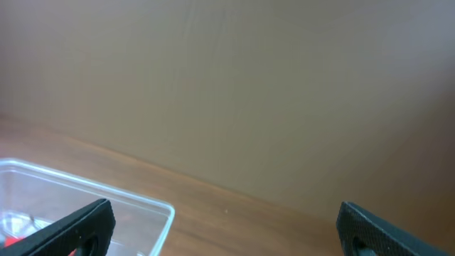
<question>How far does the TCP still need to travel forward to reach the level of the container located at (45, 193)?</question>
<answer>about 0.236 m</answer>
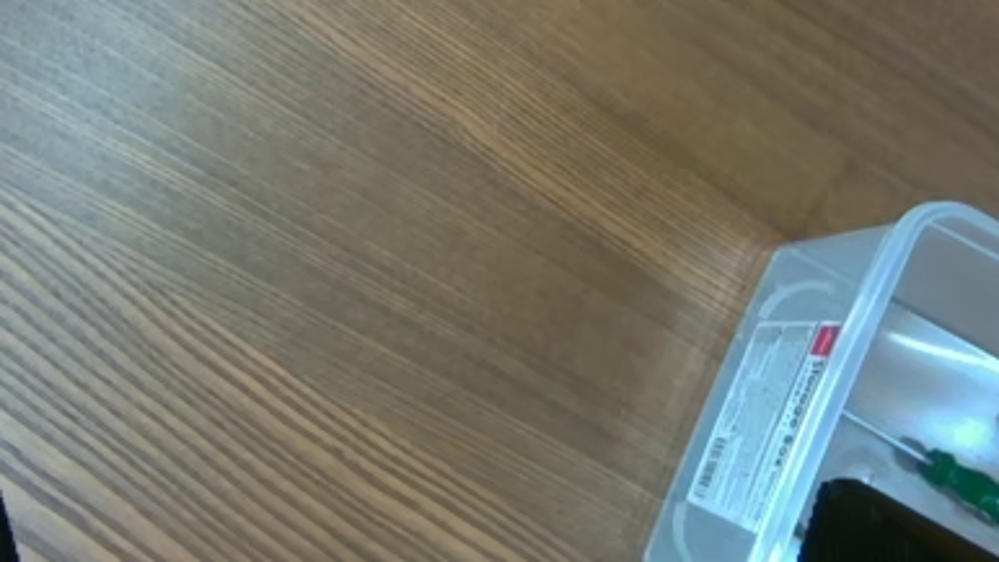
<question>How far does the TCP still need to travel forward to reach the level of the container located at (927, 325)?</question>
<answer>about 0.256 m</answer>
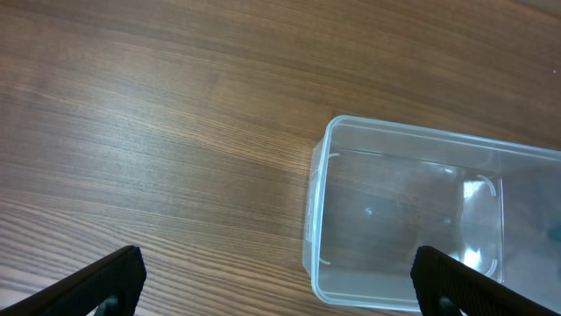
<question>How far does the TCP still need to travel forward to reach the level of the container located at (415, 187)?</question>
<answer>about 0.269 m</answer>
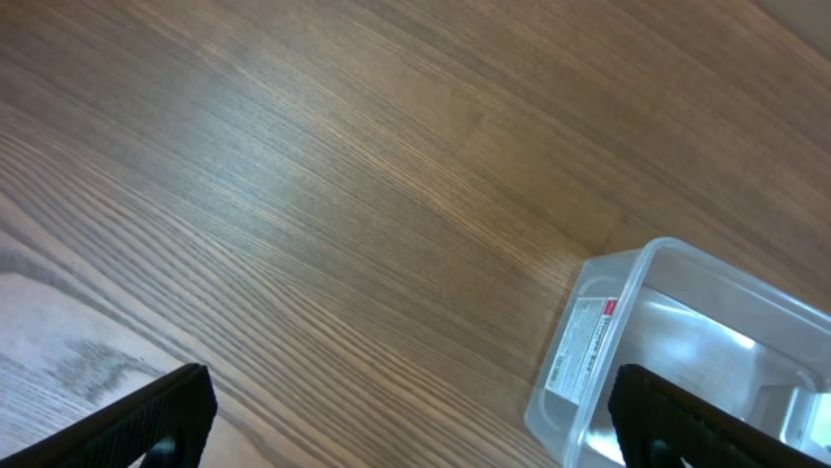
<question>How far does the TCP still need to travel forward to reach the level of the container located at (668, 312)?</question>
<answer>about 0.250 m</answer>
